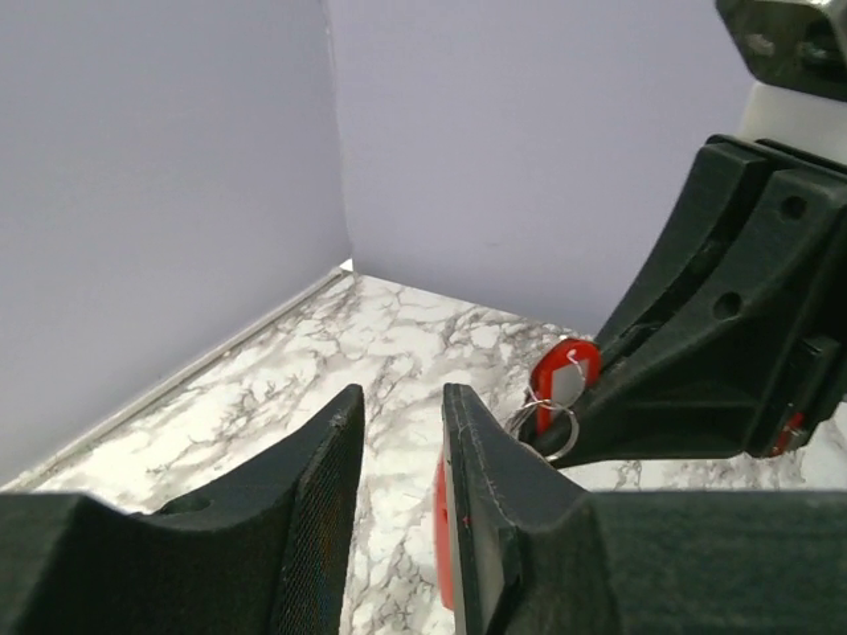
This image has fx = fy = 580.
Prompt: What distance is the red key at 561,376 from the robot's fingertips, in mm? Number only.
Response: 60

